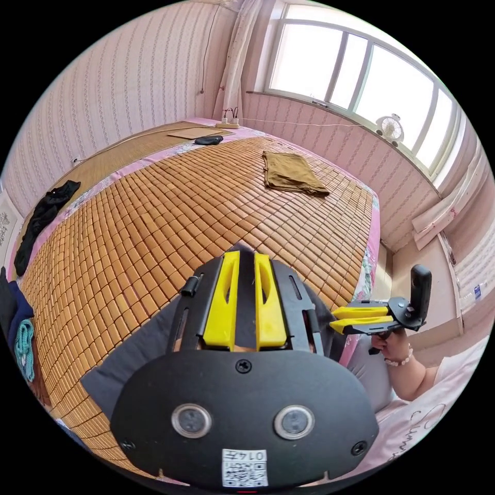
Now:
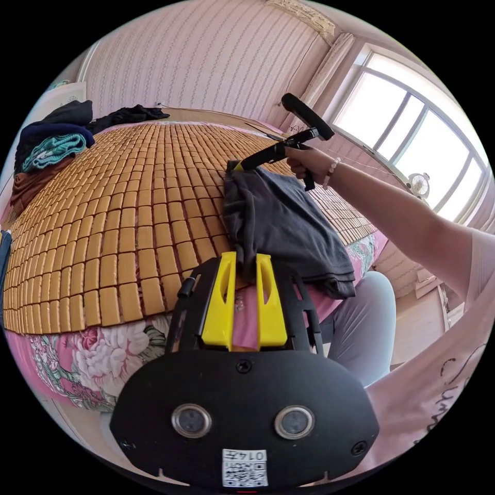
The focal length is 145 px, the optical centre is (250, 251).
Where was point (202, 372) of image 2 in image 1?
on the gripper
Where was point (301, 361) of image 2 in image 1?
on the gripper
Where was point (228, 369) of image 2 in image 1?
on the gripper
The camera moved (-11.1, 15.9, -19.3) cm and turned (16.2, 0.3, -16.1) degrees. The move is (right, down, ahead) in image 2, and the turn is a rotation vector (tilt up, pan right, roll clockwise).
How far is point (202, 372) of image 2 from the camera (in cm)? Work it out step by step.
Same point in image 1: it moves with the camera, so can't triangulate
Depth ~ 4.2 cm
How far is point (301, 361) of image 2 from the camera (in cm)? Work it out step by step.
Same point in image 1: it moves with the camera, so can't triangulate
Depth ~ 4.6 cm
